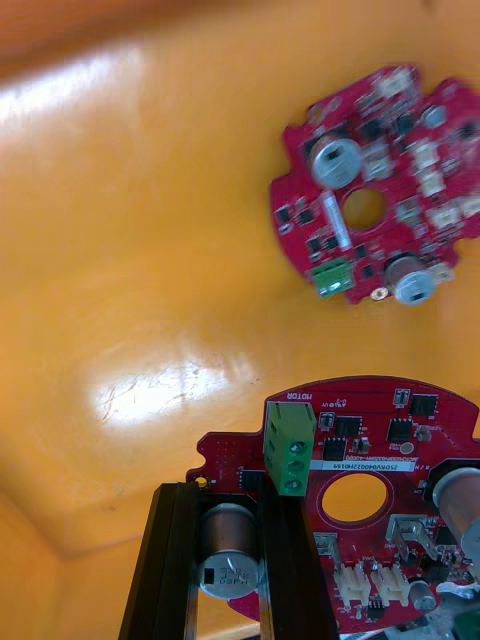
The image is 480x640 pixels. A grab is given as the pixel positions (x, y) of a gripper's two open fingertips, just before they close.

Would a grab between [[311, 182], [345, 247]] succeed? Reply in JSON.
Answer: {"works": false, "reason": "misses"}

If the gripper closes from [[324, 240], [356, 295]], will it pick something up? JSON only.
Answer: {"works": true}

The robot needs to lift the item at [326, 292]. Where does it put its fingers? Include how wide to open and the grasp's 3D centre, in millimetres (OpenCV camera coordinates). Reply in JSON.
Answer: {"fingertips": [[314, 244], [345, 301]], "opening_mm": 33, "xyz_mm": [44, -16, 174]}

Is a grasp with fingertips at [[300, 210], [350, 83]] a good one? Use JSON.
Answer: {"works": true}

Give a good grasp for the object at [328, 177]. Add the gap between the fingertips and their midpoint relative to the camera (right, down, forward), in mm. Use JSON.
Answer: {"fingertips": [[288, 189], [379, 118]], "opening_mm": 40, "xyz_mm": [38, -58, 146]}

